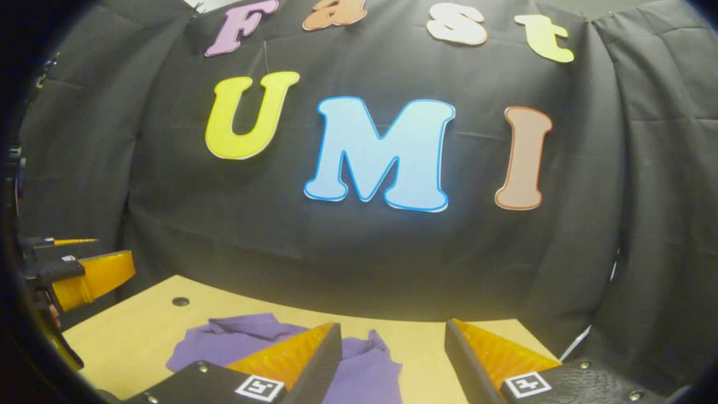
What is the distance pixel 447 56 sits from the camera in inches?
23.55

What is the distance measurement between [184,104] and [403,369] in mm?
1087

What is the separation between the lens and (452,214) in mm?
599

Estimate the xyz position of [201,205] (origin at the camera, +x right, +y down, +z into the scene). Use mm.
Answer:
(-491, 9, 699)

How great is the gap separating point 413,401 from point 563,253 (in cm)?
58.4

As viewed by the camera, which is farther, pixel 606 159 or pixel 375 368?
pixel 606 159

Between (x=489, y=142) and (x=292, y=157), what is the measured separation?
511mm

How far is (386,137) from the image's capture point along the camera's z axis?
0.612 metres

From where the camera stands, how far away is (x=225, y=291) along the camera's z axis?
2.230ft

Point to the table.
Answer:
[126, 337]

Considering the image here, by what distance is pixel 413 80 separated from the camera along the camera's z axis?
2.014 ft

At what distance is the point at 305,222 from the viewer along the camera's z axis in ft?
2.167

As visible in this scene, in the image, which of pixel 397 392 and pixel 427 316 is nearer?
pixel 397 392

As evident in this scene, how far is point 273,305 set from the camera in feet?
2.136

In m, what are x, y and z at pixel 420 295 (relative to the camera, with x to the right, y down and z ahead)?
(0.156, 0.278, 0.627)

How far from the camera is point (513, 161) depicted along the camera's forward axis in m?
0.562

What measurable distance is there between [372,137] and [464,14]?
615 mm
